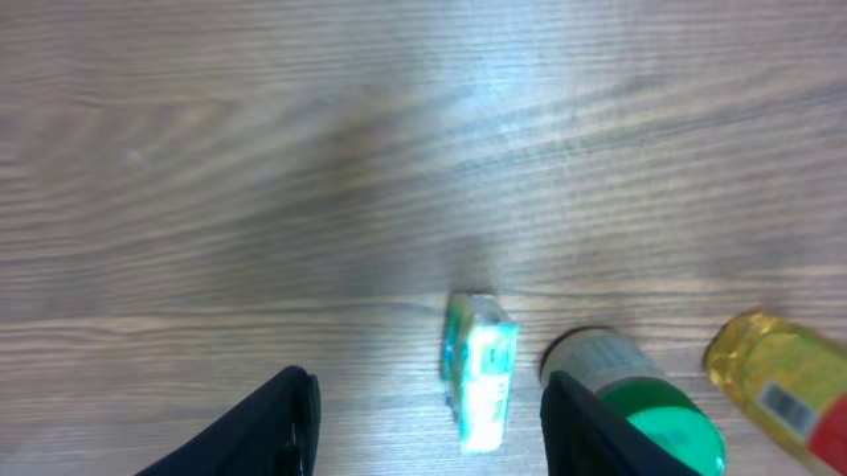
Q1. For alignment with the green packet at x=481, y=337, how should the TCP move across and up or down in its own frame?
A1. Right 29 mm and down 71 mm.

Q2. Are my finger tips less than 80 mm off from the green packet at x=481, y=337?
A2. No.

